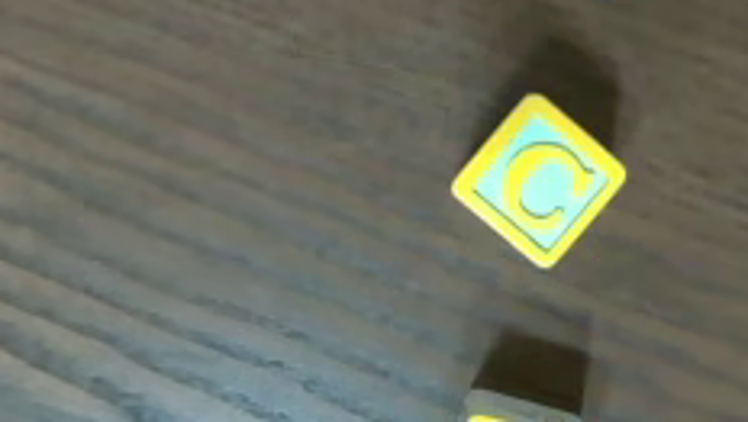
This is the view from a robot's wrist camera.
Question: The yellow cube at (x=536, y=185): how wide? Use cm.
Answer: I'd put it at 2.9 cm.

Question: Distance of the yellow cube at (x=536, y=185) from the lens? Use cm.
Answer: 23.9 cm, roughly.

